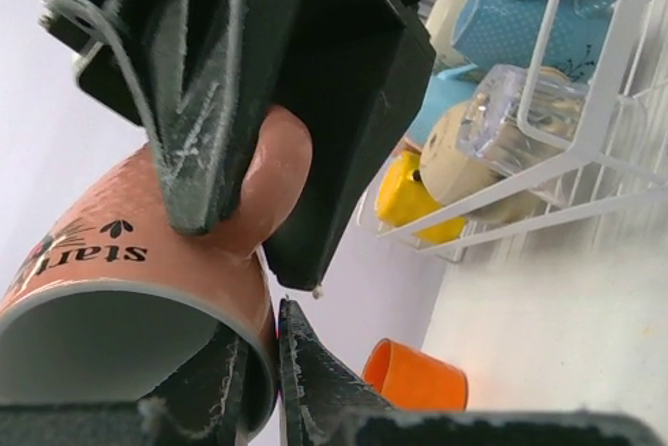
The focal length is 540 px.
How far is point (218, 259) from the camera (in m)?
0.12
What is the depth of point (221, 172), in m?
0.11
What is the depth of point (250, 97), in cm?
11.3
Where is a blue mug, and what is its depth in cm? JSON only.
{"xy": [498, 22], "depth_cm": 41.4}
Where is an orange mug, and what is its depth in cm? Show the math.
Position in the image: (413, 381)
Opposite edges: (367, 361), (466, 404)
Size in the image = sqrt((466 - 367)^2 + (404 - 361)^2) = 108 px
Real size: about 11.0 cm
Distance = focal length * real size / size in the image = 540 * 11.0 / 108 = 55.0 cm
